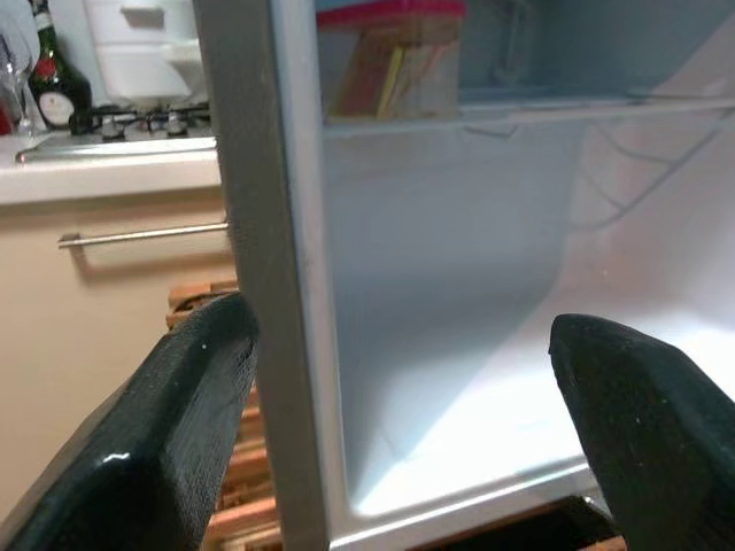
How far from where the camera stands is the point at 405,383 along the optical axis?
0.351 metres

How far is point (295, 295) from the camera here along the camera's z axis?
187 millimetres

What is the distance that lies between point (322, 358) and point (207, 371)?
0.137 meters

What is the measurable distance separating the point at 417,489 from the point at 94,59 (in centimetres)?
101.4

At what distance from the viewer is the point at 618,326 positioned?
8.6cm

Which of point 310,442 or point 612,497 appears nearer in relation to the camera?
point 612,497

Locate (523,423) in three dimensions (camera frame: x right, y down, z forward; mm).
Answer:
(102, 100, 313)

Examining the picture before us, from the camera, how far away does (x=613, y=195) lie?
0.473 meters

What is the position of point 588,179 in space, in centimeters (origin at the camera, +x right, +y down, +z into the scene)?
(21.5, -9.6, 46.1)

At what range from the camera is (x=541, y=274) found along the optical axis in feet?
1.596

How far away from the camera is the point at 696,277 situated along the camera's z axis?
412mm

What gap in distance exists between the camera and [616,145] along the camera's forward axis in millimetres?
452

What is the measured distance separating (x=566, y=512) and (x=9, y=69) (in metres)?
1.071

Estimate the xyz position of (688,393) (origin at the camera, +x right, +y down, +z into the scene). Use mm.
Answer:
(44, 16, 64)

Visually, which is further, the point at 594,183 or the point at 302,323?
the point at 594,183

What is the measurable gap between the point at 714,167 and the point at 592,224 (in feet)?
0.399

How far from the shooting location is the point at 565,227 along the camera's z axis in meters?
0.476

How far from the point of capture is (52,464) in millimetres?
58

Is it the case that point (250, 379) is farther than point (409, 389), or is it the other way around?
point (409, 389)

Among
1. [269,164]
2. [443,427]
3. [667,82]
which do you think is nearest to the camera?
[269,164]

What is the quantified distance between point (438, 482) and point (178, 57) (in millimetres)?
830

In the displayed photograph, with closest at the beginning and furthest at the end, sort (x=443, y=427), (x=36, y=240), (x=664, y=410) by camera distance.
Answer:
(x=664, y=410) < (x=443, y=427) < (x=36, y=240)

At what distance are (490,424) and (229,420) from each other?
0.265 metres
